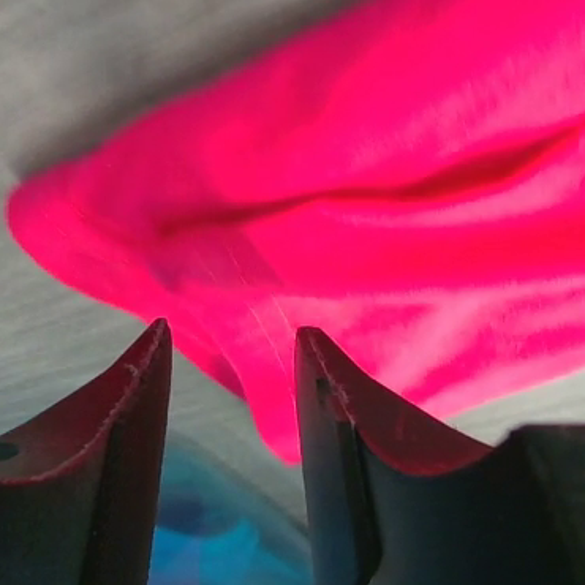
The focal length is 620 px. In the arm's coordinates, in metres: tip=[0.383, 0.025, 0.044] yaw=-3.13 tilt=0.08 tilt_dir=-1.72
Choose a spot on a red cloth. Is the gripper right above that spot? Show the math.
Red cloth: pixel (487, 177)
Going straight down, the gripper lands at: (237, 282)
Error right in the picture ≈ 0.057 m
Error up in the picture ≈ 0.031 m
Picture right, in the arm's axes = (cos(yaw), sin(yaw)) = (cos(-3.13), sin(-3.13)) = (-1.000, -0.012)
Picture up, in the arm's axes = (-sin(yaw), cos(yaw)) = (0.012, -1.000)
Move = error right * picture right + error up * picture up = 0.057 * (-1.000, -0.012) + 0.031 * (0.012, -1.000) = (-0.057, -0.032) m
New position = tip + move = (0.383, 0.025) + (-0.057, -0.032) = (0.326, -0.007) m
Distance to move = sqrt((-0.057)^2 + (-0.032)^2) = 0.065 m
Lined up (within 0.02 m)? 0.065 >= 0.02, so no
